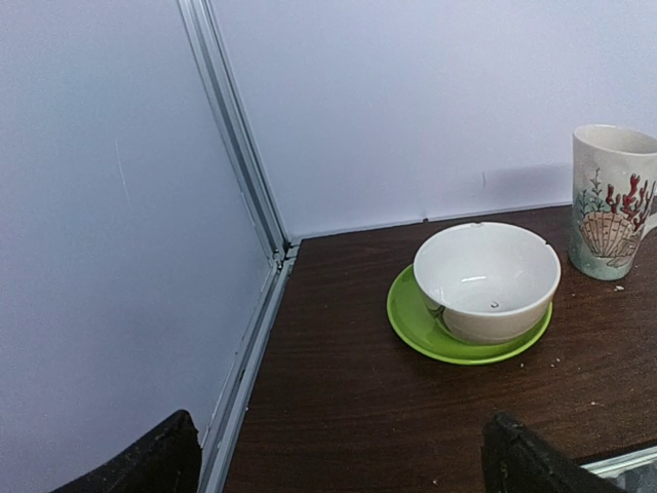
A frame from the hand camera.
### to point at the shell-patterned mug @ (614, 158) how must the gripper move in left right and up down
Answer in a sentence.
Getting the TCP in line with the shell-patterned mug takes 0.224 m right and 0.072 m up.

### How far does the green saucer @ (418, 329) sit to either side of the jaws? Answer in a sentence.
Laterally, the green saucer lies away from the gripper tips by 0.067 m right.

### Where along the depth axis is the shell-patterned mug, counting from the camera? Answer in a sentence.
The image puts the shell-patterned mug at a depth of 0.212 m.

